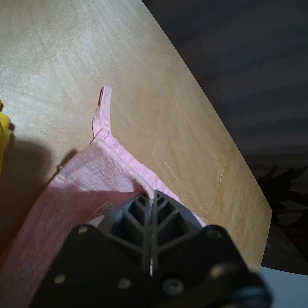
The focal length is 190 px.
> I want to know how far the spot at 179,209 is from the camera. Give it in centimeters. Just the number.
10.1
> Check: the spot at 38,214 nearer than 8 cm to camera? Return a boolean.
False
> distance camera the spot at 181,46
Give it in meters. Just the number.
0.797
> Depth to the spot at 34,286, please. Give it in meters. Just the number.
0.122
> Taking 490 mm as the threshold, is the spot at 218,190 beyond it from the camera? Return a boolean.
False
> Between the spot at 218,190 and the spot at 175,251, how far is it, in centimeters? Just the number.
26.3
